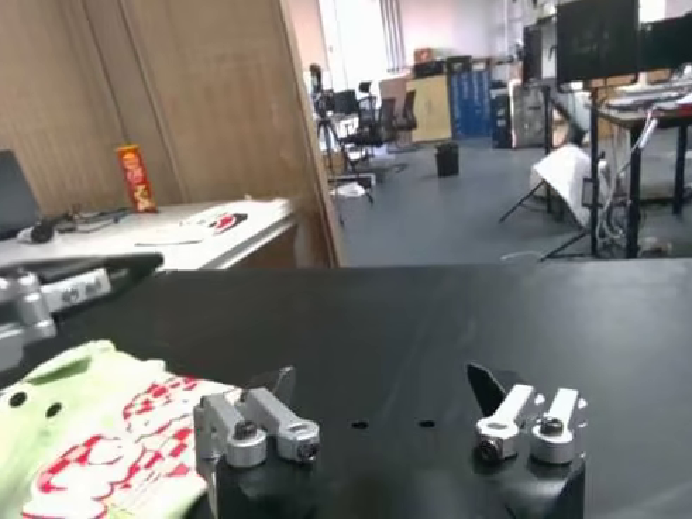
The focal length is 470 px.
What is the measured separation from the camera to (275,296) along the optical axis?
644mm

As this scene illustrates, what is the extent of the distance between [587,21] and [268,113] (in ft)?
4.482

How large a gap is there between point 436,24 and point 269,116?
604.0 centimetres

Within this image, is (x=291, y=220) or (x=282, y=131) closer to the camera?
(x=291, y=220)

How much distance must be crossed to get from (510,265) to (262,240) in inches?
27.02

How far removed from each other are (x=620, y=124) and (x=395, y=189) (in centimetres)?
314.7

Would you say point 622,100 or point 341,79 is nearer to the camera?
point 622,100

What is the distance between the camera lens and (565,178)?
298.0 cm

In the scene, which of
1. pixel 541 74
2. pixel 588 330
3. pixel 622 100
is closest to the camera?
pixel 588 330

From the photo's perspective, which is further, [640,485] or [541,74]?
[541,74]

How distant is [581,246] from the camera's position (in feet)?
8.444

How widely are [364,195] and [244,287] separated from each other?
4.362 meters

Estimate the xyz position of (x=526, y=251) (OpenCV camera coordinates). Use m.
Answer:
(1.082, -0.046, 2.748)

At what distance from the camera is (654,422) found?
311 millimetres

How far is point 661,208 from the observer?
2975 millimetres

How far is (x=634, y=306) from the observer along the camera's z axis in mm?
450

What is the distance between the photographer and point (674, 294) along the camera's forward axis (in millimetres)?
458

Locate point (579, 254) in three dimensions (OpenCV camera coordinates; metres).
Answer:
(1.229, -0.026, 2.392)

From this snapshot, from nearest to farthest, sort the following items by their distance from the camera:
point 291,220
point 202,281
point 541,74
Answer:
point 202,281 → point 291,220 → point 541,74

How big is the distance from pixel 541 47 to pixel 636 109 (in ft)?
2.761

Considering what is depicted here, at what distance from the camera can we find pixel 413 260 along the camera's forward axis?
3.000m

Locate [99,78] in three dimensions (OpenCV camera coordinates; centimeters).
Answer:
(-98.9, -72.5, 189.0)

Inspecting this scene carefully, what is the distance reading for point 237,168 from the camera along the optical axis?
1.607 meters
